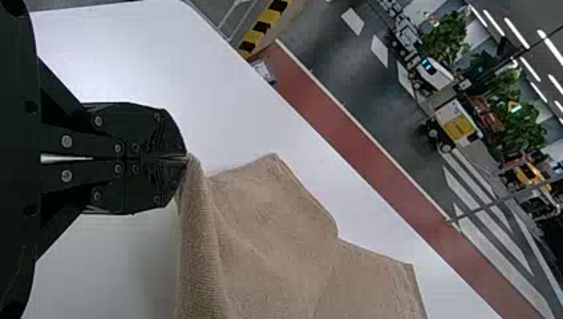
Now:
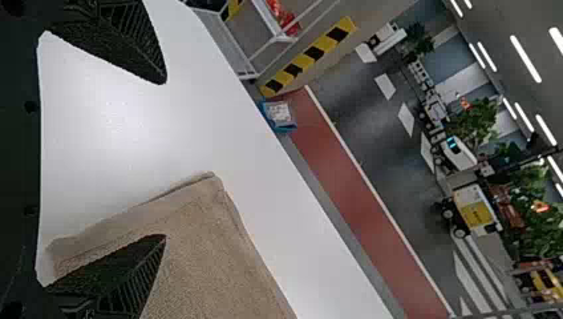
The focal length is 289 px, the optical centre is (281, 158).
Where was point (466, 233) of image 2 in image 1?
[452, 146]
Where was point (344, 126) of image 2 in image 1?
[321, 72]
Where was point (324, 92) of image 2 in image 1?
[295, 42]
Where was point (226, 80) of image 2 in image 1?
[229, 55]
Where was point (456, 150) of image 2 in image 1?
[432, 71]
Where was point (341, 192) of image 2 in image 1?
[331, 133]
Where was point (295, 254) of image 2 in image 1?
[309, 166]
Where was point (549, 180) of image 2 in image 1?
[523, 80]
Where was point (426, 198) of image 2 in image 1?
[411, 123]
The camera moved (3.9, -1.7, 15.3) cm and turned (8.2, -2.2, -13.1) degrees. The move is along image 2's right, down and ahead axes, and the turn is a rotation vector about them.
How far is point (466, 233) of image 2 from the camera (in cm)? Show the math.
In image 1: (452, 146)
Lens distortion: small
With the camera's turn undone = (452, 146) rotated by (-8.2, 2.2, 13.1) degrees = (463, 229)
Shift in y = 229 - 233 = -4 px, too small to triangulate
Depth by eye: about 469.8 cm
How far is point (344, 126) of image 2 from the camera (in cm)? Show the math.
In image 1: (321, 72)
Lens distortion: small
With the camera's turn undone = (321, 72) rotated by (-8.2, 2.2, 13.1) degrees = (344, 127)
Shift in y = 127 - 126 = 1 px, too small to triangulate
Depth by eye: about 330.5 cm
